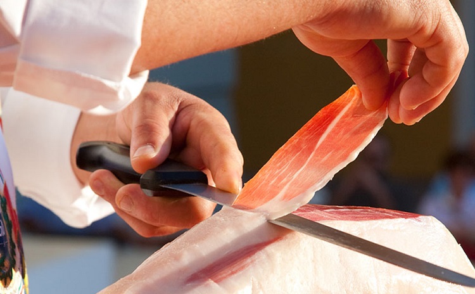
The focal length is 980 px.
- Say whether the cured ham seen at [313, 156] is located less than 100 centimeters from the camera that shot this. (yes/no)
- yes
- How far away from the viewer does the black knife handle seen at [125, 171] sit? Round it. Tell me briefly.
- I'd say 77 centimeters.
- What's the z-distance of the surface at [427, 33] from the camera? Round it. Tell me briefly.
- I'd estimate 65 centimeters.
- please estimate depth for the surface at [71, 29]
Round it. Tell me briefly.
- Somewhere near 51 centimeters.
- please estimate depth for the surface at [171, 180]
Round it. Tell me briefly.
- Close to 71 centimeters.
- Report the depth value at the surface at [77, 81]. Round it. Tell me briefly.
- 53 centimeters or so.
